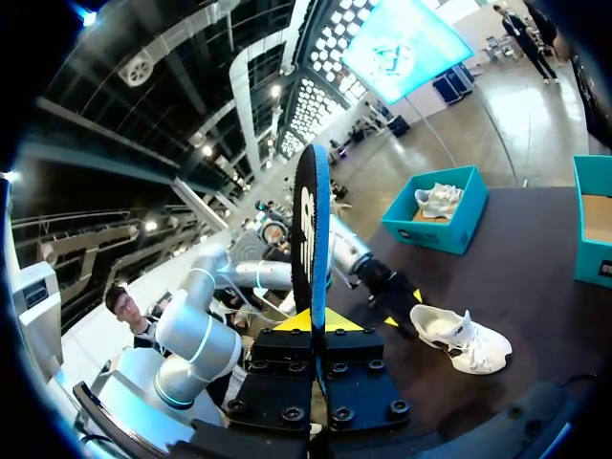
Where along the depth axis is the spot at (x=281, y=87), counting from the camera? 560.4 cm
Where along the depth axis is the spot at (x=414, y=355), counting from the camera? 43.7 cm
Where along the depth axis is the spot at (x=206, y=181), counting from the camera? 645.5 cm
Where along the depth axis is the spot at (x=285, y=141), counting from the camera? 696.9 cm
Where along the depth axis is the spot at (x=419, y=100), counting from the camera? 413.1 cm
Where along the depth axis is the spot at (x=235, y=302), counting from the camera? 363.8 cm
